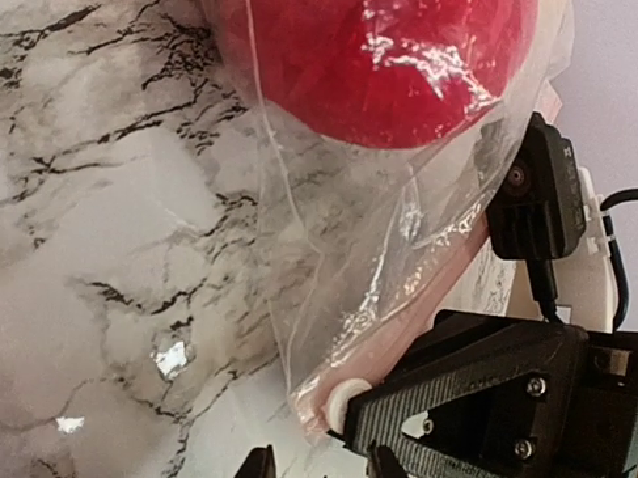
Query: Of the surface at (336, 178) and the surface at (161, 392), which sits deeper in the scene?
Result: The surface at (336, 178).
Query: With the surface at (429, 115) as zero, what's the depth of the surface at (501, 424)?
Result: 4.5 cm.
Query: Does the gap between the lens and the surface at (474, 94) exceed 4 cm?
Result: Yes.
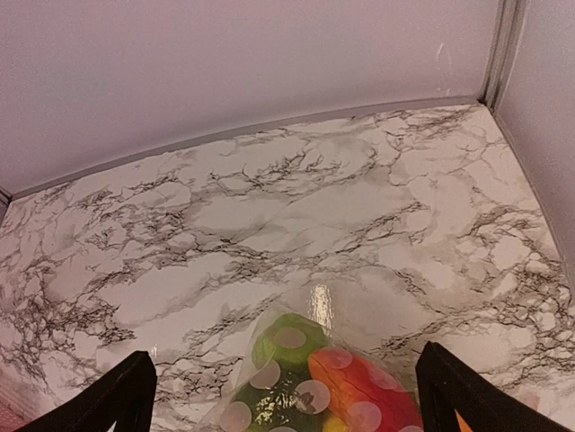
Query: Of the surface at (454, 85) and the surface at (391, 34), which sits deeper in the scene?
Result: The surface at (454, 85).
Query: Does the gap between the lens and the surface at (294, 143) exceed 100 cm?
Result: No.
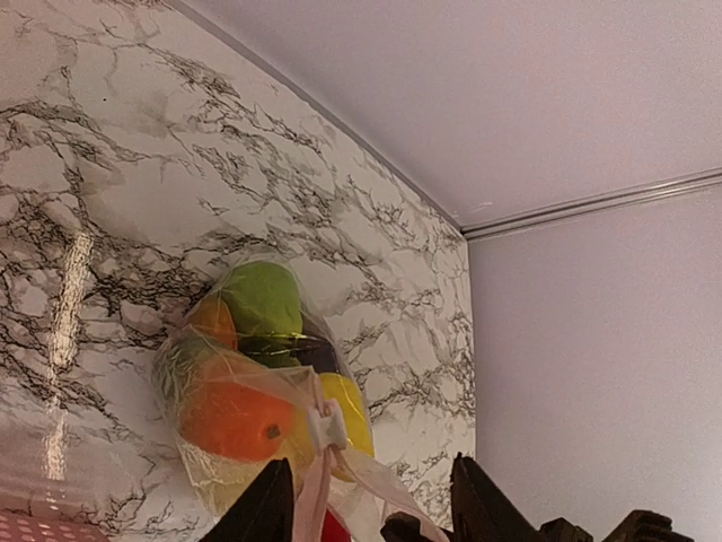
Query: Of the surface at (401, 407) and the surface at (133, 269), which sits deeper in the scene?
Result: The surface at (401, 407).
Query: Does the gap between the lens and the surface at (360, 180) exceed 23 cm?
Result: Yes.
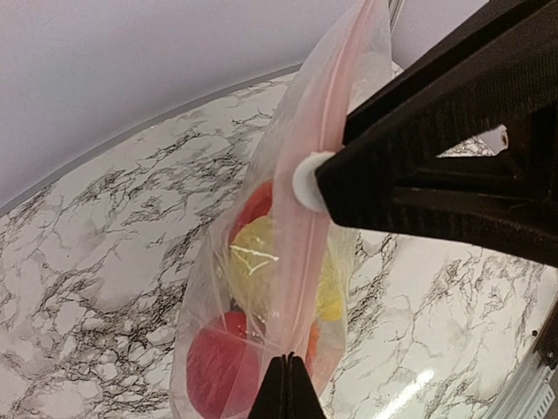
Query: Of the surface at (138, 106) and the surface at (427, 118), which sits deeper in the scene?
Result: The surface at (138, 106).
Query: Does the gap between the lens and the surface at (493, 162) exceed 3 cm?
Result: Yes.
